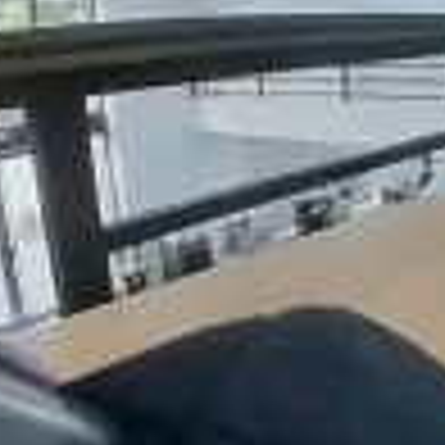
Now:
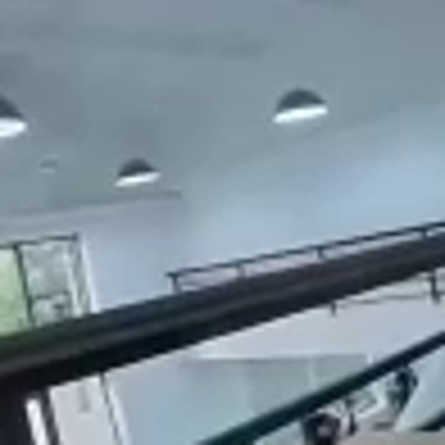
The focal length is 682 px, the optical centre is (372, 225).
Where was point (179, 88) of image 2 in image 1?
out of view
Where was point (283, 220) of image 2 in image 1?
out of view
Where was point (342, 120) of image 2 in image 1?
out of view
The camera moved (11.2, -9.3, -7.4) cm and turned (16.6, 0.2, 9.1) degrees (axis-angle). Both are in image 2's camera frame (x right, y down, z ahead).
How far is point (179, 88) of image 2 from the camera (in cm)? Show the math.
Match in image 1: out of view, so can't triangulate
Depth by eye ~ 641.9 cm
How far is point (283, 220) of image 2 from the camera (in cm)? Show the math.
Match in image 1: out of view, so can't triangulate
Depth by eye ~ 617.9 cm
